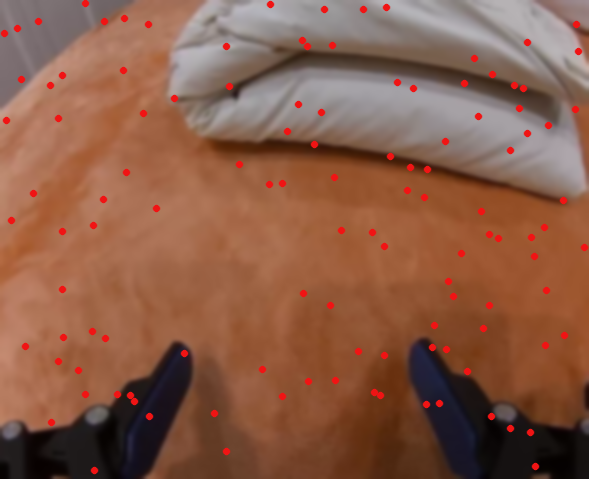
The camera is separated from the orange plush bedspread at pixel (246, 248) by 15.6 cm.
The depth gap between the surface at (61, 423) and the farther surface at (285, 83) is 5.6 cm.
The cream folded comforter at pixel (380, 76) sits 15.2 cm from the camera.
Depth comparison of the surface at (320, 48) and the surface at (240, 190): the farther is the surface at (240, 190).
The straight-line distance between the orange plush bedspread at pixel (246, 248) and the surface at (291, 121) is 7.0 cm.
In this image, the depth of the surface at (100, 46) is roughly 37.4 cm.
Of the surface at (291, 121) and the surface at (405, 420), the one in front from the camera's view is the surface at (405, 420).
